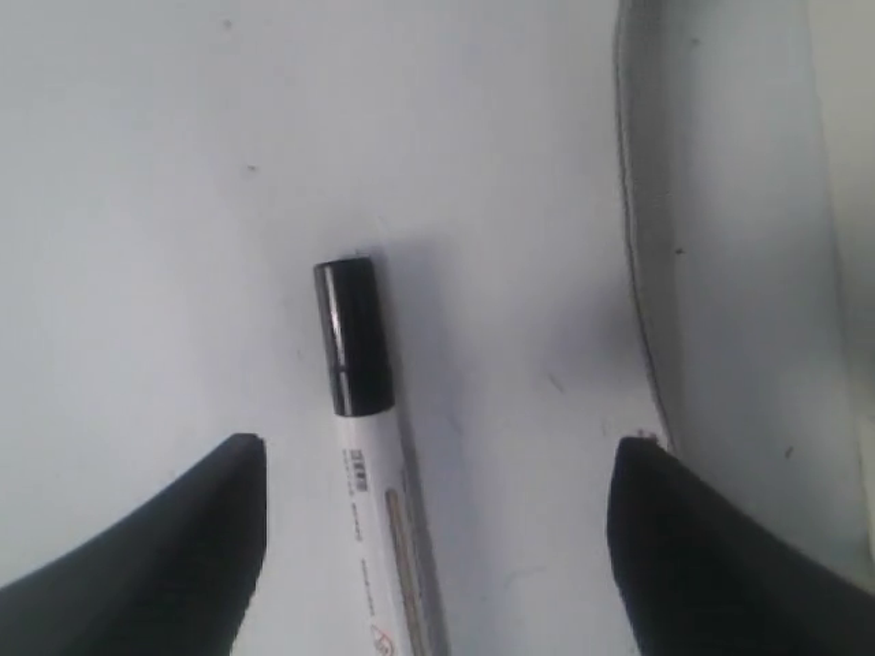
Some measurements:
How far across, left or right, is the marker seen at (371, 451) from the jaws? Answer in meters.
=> 0.016 meters to the left.
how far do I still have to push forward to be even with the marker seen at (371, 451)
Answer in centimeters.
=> 3.3 centimeters.
